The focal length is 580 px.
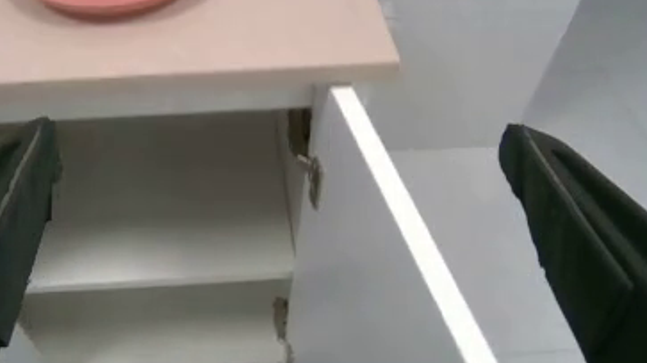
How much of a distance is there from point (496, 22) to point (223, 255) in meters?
0.751

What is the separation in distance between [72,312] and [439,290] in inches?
30.27

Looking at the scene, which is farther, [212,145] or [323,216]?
[212,145]

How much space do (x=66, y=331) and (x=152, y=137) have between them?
0.366 m

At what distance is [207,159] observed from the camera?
806 mm

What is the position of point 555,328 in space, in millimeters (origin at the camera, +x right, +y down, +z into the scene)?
(425, 273, 1170)

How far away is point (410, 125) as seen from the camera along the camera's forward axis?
4.571 feet

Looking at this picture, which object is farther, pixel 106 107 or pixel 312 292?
pixel 312 292

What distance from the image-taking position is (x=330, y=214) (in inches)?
20.29

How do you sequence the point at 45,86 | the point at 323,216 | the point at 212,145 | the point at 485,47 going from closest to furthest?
the point at 45,86 < the point at 323,216 < the point at 212,145 < the point at 485,47

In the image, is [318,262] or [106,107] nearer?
[106,107]

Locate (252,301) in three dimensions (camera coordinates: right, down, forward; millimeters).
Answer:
(-121, 200, 974)

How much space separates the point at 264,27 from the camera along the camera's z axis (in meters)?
0.445

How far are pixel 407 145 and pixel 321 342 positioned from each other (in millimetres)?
864

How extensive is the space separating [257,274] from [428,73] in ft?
2.301

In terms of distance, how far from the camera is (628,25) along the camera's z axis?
5.867 ft

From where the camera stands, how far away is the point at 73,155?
0.786 m

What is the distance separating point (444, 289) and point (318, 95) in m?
0.186

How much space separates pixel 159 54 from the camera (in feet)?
1.349

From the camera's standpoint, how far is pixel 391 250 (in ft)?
1.298

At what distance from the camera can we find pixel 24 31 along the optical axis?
0.414 m

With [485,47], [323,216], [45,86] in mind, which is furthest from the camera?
[485,47]

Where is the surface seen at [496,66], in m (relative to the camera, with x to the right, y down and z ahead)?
(0.355, -0.242, 1.270)
